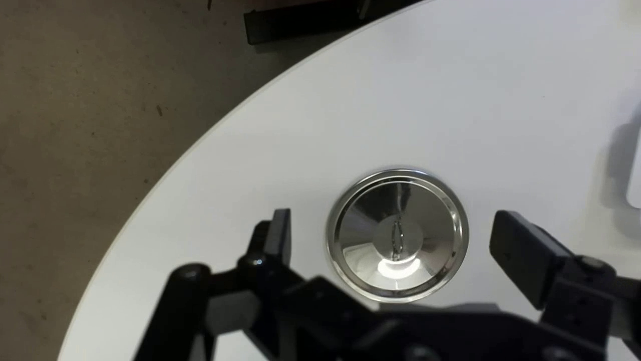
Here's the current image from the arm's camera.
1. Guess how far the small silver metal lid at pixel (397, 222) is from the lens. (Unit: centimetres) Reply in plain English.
From the viewpoint of this photo, the small silver metal lid at pixel (397, 222) is 26.9 centimetres away.
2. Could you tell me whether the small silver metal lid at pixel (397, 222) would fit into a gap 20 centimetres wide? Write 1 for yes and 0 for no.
1
